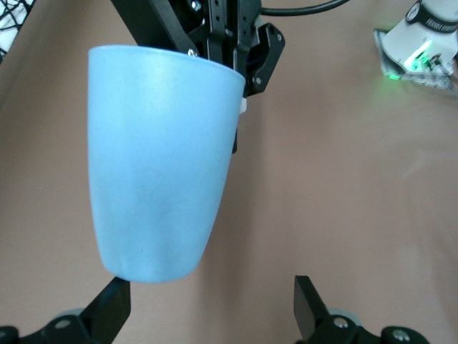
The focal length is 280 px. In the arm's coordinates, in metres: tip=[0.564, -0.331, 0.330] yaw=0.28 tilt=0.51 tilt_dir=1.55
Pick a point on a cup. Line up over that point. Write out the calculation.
Cup: at (164, 107)
Where the gripper would land: (195, 287)
Error right in the picture ≈ -0.029 m
Error up in the picture ≈ 0.073 m
Picture right, in the arm's axes = (cos(yaw), sin(yaw)) = (cos(0.28), sin(0.28)) = (0.961, 0.276)
Picture up, in the arm's axes = (-sin(yaw), cos(yaw)) = (-0.276, 0.961)
Move = error right * picture right + error up * picture up = -0.029 * (0.961, 0.276) + 0.073 * (-0.276, 0.961) = (-0.048, 0.062) m
Goal = tip + move = (0.564, -0.331) + (-0.048, 0.062) = (0.516, -0.269) m
Distance to move = sqrt((-0.048)^2 + 0.062^2) = 0.078 m
Already lined up (within 0.02 m)? 0.078 >= 0.02, so no
